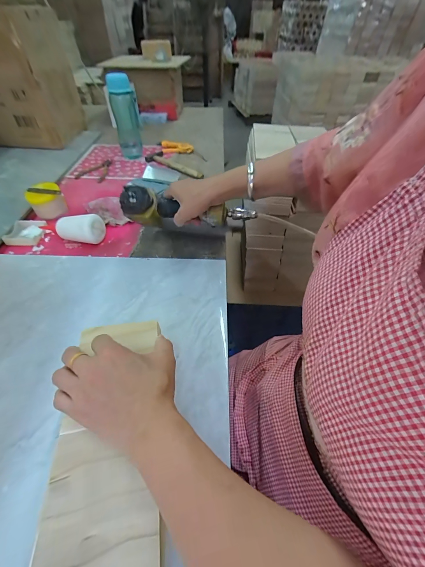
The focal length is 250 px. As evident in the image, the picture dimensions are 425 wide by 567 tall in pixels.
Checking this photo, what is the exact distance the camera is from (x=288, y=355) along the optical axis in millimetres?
402

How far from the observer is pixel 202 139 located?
1168 mm

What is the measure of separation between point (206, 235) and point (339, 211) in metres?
0.399

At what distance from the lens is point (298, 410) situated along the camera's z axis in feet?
1.045

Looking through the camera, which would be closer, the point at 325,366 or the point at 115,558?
the point at 325,366

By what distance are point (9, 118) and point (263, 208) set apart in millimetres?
947

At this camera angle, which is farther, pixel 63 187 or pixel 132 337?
pixel 63 187

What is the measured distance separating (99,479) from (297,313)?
75.1cm

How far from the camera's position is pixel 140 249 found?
22.76 inches

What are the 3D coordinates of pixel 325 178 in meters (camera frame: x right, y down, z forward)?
(0.138, -0.129, 0.308)

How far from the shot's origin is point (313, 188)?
0.377 meters

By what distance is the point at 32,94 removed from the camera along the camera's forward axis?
2.670 ft

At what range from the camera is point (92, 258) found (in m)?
0.524

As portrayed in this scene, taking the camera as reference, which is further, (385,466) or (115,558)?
(115,558)

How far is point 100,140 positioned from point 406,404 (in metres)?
1.248

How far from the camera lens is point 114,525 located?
215mm

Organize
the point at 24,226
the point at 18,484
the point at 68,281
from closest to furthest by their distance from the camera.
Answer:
the point at 18,484 → the point at 68,281 → the point at 24,226

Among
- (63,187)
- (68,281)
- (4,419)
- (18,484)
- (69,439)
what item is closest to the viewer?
(69,439)

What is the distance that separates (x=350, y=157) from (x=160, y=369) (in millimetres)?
299

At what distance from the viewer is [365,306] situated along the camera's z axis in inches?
6.24

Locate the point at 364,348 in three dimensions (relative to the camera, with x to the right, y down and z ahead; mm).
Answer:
(87, 37, 145)

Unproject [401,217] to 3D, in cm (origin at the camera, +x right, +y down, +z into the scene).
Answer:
(12.5, -4.4, 16.7)

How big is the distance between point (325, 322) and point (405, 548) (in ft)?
0.400
